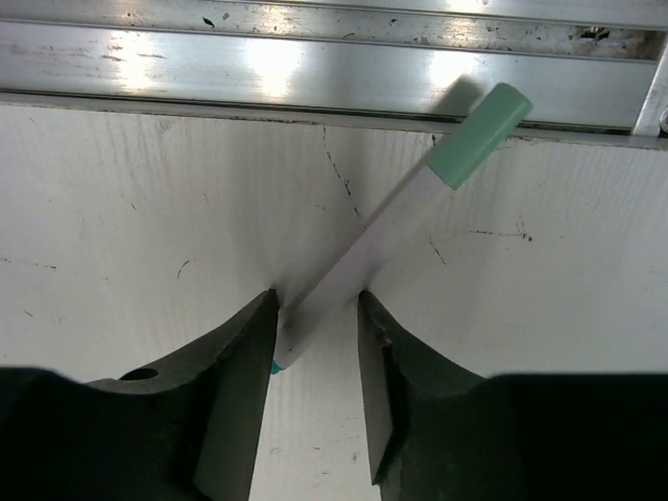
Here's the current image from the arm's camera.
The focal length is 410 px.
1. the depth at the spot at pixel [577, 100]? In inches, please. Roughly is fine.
5 inches
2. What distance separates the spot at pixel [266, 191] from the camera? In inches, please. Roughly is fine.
5 inches
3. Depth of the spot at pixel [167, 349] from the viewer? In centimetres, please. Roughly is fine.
16 centimetres
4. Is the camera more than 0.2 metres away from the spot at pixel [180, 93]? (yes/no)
no
